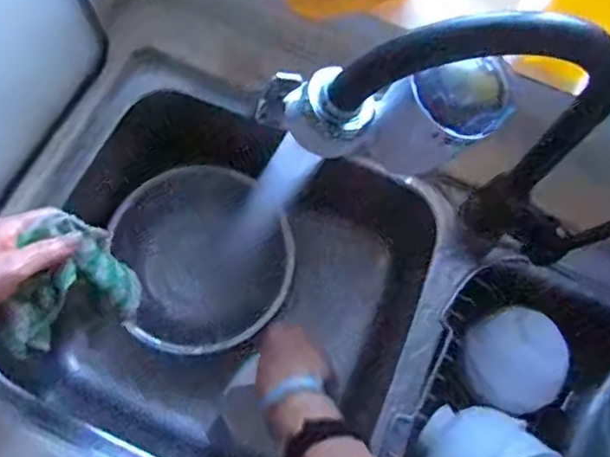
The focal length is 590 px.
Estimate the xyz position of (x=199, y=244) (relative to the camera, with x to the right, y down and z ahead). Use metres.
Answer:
(-0.130, 0.017, 0.738)

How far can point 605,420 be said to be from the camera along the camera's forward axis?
0.596m

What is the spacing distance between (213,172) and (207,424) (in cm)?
29.5

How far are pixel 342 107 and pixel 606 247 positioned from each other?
0.396 meters

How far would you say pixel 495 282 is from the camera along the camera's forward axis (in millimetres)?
640

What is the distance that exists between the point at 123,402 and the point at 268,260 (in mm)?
238

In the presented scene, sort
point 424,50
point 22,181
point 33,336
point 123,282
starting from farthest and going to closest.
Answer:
point 22,181, point 123,282, point 33,336, point 424,50

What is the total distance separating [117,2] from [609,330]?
0.624 metres

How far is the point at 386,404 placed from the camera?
58.5 centimetres

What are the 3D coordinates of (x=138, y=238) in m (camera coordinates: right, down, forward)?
(-0.208, 0.010, 0.743)

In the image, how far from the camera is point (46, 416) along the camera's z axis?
0.562 metres

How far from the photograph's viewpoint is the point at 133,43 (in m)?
0.656

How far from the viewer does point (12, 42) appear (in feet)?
1.569

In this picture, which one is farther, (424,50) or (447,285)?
(447,285)

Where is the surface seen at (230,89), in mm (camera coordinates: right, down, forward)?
(-89, -165, 679)

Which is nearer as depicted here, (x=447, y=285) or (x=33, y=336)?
(x=33, y=336)

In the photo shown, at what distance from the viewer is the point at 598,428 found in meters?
0.595

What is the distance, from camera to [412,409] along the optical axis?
0.581 m

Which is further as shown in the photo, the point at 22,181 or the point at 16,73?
the point at 22,181

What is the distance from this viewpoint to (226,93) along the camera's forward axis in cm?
68.1

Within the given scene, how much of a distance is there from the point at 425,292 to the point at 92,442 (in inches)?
13.60

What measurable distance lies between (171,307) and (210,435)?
5.91 inches

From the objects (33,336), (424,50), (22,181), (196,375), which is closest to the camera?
(424,50)
